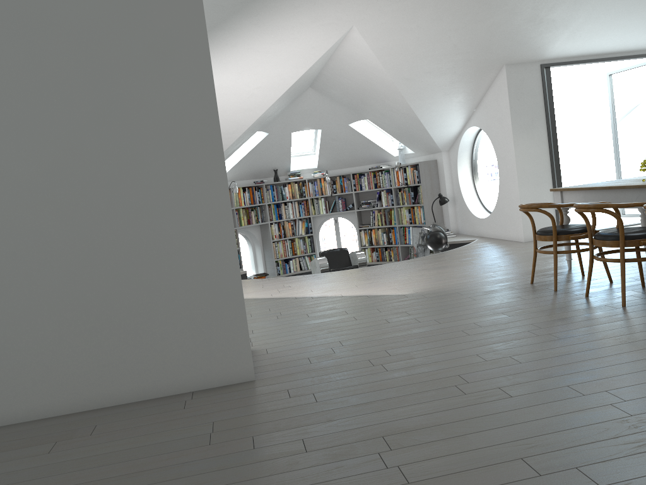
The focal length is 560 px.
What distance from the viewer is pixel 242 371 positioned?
10.9 ft

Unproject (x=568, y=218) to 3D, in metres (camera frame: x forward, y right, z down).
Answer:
(5.37, 2.36, -0.07)

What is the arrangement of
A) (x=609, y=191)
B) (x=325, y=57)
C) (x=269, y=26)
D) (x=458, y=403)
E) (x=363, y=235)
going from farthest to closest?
1. (x=363, y=235)
2. (x=325, y=57)
3. (x=269, y=26)
4. (x=609, y=191)
5. (x=458, y=403)

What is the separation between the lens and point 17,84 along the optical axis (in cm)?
304

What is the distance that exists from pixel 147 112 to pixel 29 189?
770 millimetres

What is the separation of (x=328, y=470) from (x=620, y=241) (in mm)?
2828

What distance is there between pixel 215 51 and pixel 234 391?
4.31m

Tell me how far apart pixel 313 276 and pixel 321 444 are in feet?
15.5

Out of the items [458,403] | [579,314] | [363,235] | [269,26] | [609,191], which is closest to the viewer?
[458,403]

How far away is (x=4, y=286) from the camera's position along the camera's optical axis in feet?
10.1

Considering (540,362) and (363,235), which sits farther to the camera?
(363,235)

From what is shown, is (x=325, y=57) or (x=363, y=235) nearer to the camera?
(x=325, y=57)

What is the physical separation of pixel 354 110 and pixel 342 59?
2.30 m

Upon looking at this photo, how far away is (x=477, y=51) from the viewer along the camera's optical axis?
722 centimetres

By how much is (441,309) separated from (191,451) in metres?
2.55

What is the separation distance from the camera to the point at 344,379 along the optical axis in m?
3.13

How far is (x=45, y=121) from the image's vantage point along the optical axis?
307cm

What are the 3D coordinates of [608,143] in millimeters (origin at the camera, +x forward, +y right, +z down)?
(10453, 5336, -1532)

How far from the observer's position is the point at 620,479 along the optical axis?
1840 millimetres

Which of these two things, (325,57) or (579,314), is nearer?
(579,314)

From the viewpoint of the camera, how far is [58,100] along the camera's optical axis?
308cm

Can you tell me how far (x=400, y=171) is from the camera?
10.8 meters

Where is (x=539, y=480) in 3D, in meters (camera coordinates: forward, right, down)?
(1.89, 0.73, 0.86)
